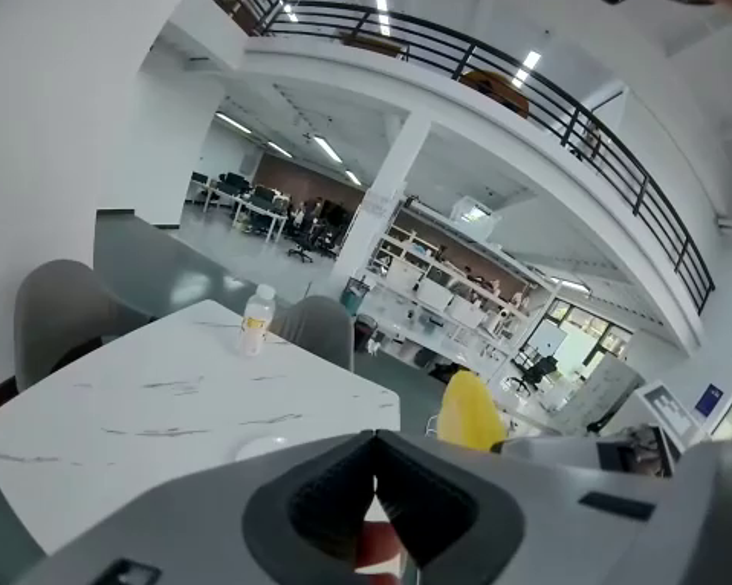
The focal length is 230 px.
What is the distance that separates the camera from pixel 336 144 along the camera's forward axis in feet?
14.567

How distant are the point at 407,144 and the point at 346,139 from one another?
2646 mm

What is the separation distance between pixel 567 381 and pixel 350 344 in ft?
18.417

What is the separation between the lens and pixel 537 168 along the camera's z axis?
187.0 centimetres

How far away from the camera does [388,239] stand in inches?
88.80

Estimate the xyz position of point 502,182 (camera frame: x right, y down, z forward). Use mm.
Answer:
(1867, -1566, 2810)

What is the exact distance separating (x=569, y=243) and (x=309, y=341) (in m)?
4.093

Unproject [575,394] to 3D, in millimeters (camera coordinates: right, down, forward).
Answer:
(4303, 1999, 3440)

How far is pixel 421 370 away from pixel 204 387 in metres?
2.635

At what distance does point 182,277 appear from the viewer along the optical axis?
2345 millimetres

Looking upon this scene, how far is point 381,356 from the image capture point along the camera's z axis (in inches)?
99.99

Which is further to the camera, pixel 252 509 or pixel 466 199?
pixel 466 199

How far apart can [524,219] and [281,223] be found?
5.113 m

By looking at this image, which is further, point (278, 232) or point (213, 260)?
point (278, 232)

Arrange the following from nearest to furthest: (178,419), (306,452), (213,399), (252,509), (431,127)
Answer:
(252,509), (306,452), (178,419), (213,399), (431,127)

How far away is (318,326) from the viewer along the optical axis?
991mm

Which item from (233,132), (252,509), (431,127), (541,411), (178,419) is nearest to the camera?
(252,509)

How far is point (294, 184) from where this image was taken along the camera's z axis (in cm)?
544.3

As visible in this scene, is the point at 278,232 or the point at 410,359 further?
the point at 278,232

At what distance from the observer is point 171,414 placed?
30.0cm

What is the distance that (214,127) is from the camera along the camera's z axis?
4242mm

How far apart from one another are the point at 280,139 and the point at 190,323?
5819 millimetres

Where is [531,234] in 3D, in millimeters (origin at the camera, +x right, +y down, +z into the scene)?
(2894, -1083, 3537)
